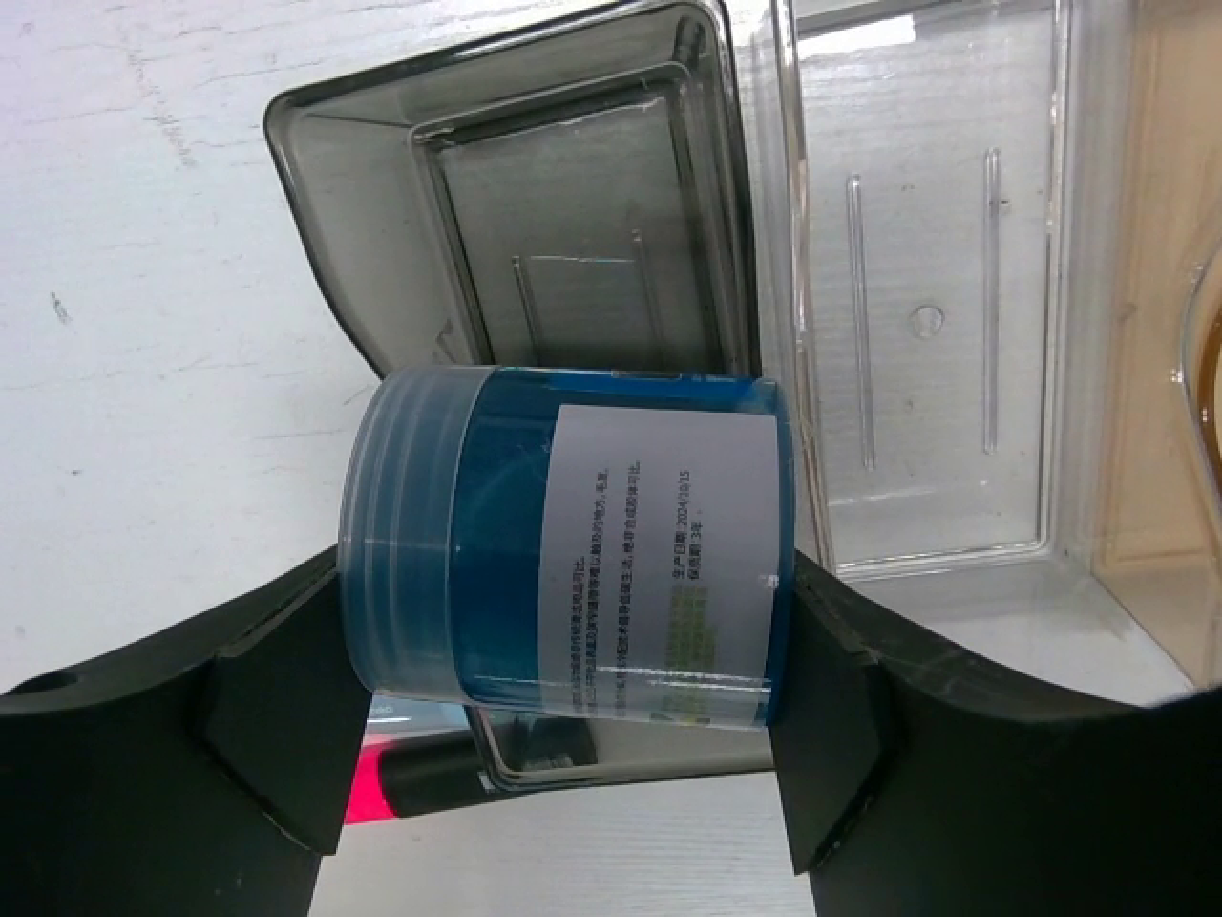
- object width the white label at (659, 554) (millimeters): 34
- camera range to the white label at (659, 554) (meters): 0.110
